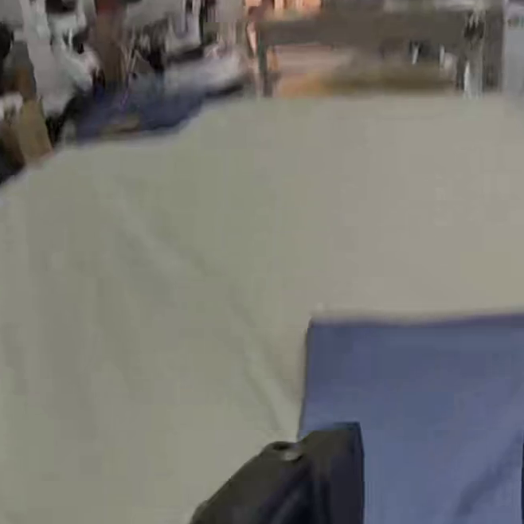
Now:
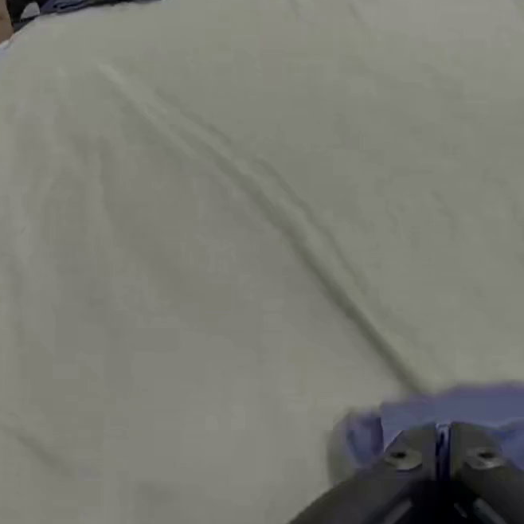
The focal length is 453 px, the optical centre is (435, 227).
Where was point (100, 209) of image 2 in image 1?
[97, 322]
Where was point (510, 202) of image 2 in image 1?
[457, 312]
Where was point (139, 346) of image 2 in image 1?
[113, 437]
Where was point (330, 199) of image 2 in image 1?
[288, 317]
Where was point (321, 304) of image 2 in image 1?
[265, 410]
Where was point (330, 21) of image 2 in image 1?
[320, 147]
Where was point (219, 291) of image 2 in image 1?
[182, 396]
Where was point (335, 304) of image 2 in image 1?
[277, 411]
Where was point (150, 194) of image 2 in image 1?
[139, 311]
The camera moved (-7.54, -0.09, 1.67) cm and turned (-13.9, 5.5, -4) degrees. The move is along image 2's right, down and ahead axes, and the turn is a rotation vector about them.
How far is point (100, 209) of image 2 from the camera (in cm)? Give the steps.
Same point in image 1: (97, 322)
Lens distortion: too large to triangulate
Estimated depth ≈ 28.4 cm
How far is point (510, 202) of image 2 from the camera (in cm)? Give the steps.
Same point in image 1: (457, 312)
Lens distortion: small
With the camera's turn undone = (457, 312) rotated by (13.9, -5.5, 4) degrees = (411, 201)
Shift in x = 411 - 510 = -99 px
Pixels from centre = 411 - 435 = -24 px
Depth = (focal length * move right - pixels from centre * move ahead) / shift = (453 * (-7.54) - (-24) * 1.67) / (-99) = (-3415.62 - (-40.08)) / (-99) = -3375.54 / (-99) = 34.1 cm
